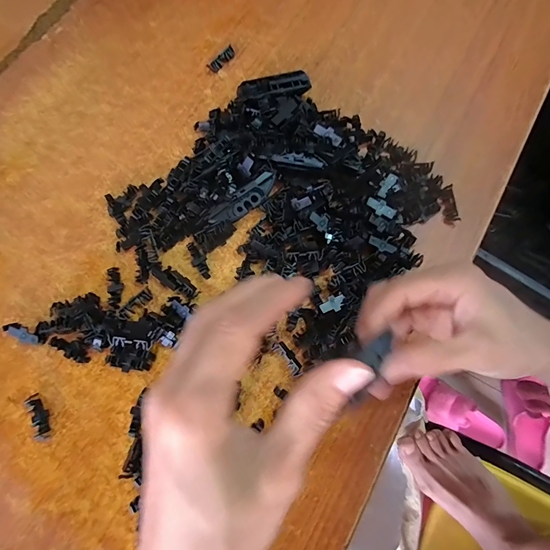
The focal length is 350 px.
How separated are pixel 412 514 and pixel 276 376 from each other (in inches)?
12.15

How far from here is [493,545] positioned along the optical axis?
0.378 m

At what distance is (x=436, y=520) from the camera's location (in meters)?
0.439

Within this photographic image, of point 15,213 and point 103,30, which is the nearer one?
point 15,213

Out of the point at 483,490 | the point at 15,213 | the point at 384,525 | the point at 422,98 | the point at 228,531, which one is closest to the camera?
the point at 228,531

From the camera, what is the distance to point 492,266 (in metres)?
0.620

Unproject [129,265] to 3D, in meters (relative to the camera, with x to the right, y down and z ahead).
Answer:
(-0.130, -0.008, 0.310)

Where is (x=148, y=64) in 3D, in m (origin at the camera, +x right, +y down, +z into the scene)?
(-0.136, -0.225, 0.373)

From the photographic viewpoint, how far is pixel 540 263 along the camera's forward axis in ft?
2.239

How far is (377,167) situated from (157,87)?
243 millimetres

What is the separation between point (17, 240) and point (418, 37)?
18.04 inches

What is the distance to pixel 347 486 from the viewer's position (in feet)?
0.867

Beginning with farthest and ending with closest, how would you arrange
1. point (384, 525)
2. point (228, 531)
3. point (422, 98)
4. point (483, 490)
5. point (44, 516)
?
1. point (384, 525)
2. point (483, 490)
3. point (422, 98)
4. point (44, 516)
5. point (228, 531)

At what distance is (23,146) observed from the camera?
34.6 cm

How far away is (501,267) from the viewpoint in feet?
2.023

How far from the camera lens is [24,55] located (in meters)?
0.374

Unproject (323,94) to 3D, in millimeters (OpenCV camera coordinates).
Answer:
(50, -189, 364)

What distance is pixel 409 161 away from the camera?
13.18 inches

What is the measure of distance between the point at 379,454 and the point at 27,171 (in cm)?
40.5

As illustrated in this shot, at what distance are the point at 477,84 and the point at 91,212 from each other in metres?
0.409

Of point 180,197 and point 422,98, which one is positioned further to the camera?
point 422,98

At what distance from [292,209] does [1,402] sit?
11.23 inches
